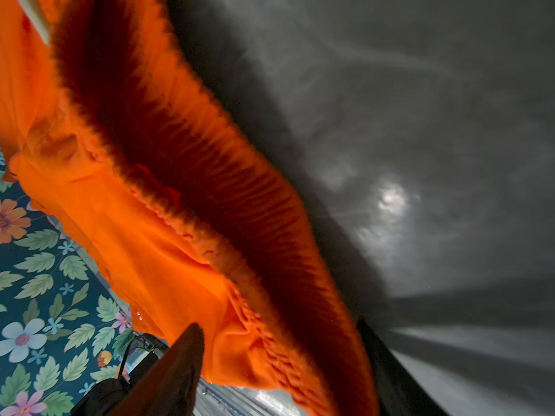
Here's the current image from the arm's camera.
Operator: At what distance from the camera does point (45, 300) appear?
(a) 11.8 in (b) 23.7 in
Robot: (b)
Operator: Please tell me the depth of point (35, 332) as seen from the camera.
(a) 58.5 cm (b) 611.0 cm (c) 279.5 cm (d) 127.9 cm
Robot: (a)
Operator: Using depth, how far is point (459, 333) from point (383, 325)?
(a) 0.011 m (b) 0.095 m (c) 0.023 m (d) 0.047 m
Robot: (c)
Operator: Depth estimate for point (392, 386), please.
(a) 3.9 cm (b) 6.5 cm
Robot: (b)
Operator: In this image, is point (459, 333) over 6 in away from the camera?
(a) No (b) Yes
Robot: (a)
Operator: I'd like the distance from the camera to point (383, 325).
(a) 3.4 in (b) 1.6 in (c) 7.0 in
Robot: (a)
